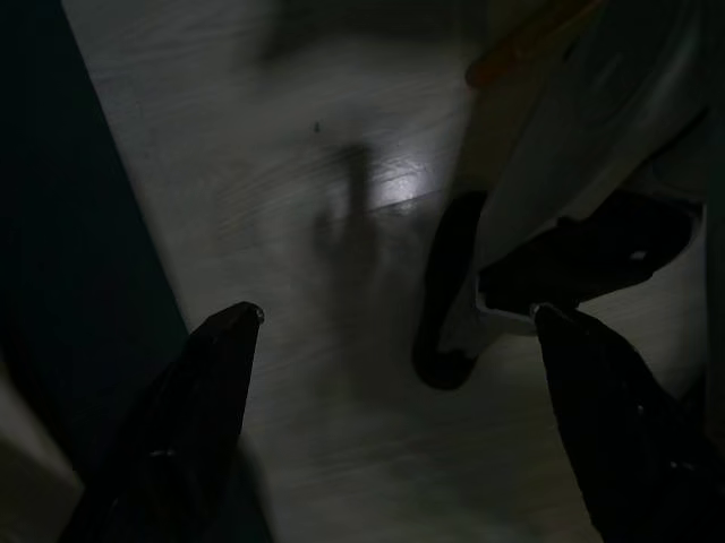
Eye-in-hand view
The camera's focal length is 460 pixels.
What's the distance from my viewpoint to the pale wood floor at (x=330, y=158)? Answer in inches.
20.6 inches.
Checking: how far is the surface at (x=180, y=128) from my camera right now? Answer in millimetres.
Estimated at 519 millimetres.
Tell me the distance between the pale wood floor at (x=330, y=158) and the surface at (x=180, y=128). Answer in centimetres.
17.1 centimetres
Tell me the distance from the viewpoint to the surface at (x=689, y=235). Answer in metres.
0.209 metres or so.
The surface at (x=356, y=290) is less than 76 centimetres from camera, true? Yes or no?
Yes
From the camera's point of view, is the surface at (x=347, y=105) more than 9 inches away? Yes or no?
Yes
